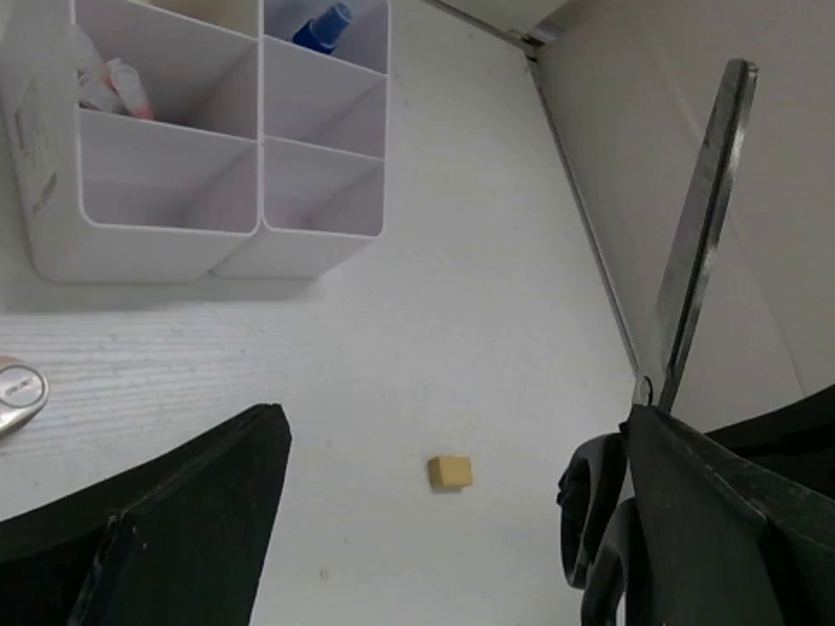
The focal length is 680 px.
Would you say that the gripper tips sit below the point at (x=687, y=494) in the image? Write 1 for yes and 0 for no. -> 0
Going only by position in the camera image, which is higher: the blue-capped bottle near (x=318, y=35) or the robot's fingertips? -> the blue-capped bottle near (x=318, y=35)
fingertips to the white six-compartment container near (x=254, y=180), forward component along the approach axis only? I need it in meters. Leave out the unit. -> 0.227
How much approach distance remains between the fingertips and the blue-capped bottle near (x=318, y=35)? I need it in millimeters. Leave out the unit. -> 322
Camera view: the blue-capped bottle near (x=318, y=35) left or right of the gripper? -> left
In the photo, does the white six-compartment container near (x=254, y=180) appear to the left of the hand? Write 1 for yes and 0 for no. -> 1
